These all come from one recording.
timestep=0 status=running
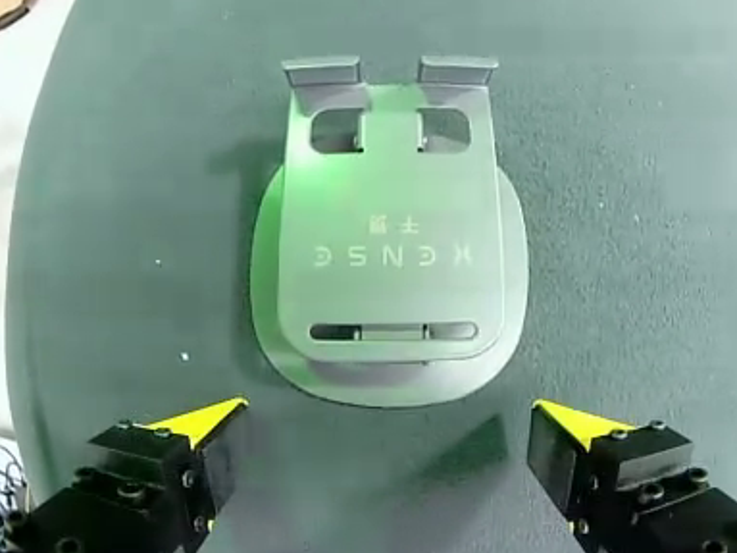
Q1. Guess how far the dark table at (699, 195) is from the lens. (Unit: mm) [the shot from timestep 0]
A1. 126 mm

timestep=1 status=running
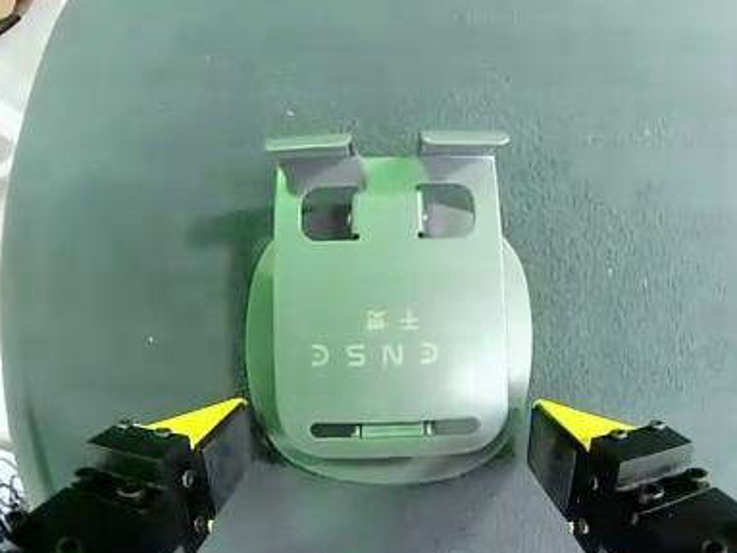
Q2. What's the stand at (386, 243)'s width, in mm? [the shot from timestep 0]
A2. 84 mm

